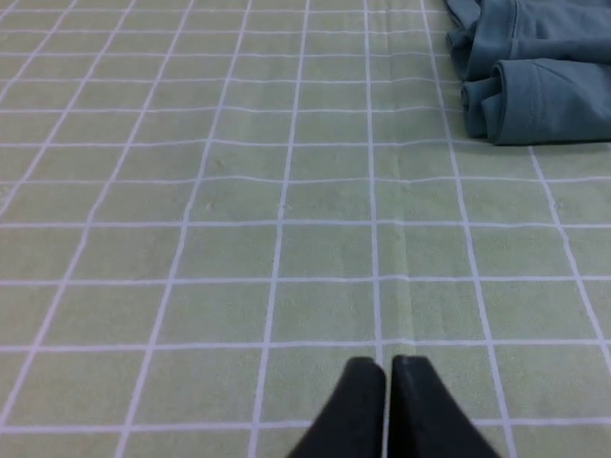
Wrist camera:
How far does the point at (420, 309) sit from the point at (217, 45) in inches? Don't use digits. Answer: twelve inches
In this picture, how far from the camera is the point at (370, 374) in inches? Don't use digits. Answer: four inches
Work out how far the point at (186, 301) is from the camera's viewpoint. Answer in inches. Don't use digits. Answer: thirteen inches
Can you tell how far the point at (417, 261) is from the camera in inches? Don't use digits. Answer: thirteen inches
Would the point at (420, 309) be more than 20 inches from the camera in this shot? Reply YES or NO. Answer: NO
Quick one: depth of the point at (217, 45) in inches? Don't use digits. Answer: twenty-one inches
